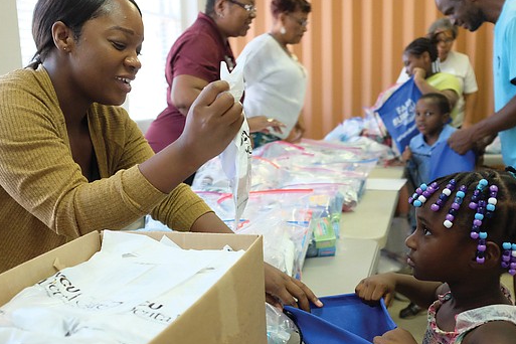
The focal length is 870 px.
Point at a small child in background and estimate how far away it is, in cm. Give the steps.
Pixel: (422, 153)
Edges: (402, 316), (433, 93)
Span in the image = √((433 - 402)² + (316 - 93)²) = 225 px
True span ≈ 100.9 cm
Depth = focal length × true span / span in the image = 870 × 100.9 / 225 = 390.1 cm
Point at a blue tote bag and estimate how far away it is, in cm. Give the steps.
Pixel: (400, 114)
Edges: (398, 152), (407, 79)
Span in the image = √((407 - 398)² + (152 - 79)²) = 74 px
True span ≈ 33.6 cm
Depth = focal length × true span / span in the image = 870 × 33.6 / 74 = 395.0 cm
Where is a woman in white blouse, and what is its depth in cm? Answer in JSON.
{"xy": [278, 69], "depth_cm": 366.7}
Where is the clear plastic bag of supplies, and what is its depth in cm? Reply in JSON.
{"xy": [277, 334], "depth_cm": 188.7}
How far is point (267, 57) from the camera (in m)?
3.631
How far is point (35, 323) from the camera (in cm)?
146.2
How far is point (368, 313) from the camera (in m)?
2.030
